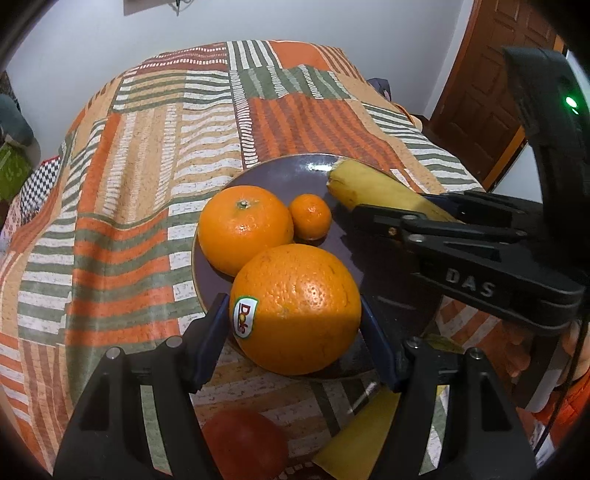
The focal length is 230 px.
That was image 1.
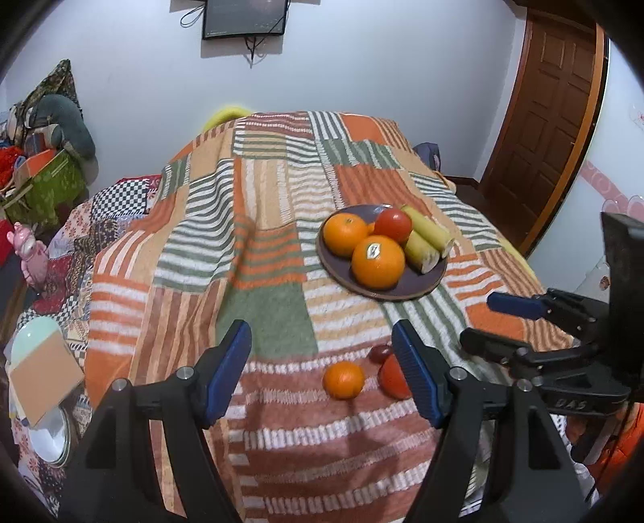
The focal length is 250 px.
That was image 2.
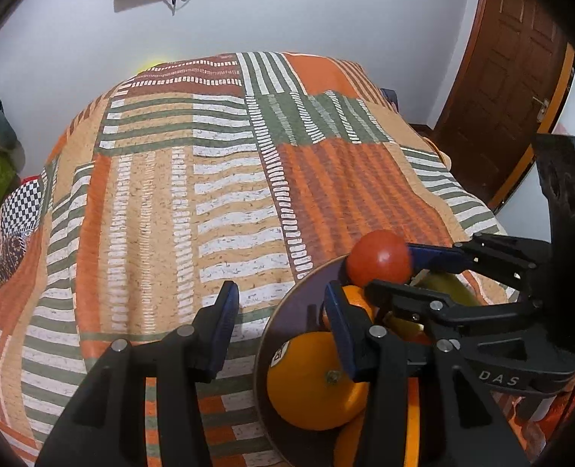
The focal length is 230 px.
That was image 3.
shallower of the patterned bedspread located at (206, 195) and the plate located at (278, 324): plate
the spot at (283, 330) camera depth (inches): 5.7
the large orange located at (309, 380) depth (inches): 4.0
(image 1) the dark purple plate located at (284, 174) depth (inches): 8.0
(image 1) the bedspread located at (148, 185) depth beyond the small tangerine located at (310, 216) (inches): 1.9
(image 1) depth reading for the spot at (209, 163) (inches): 8.4
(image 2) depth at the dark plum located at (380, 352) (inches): 9.1
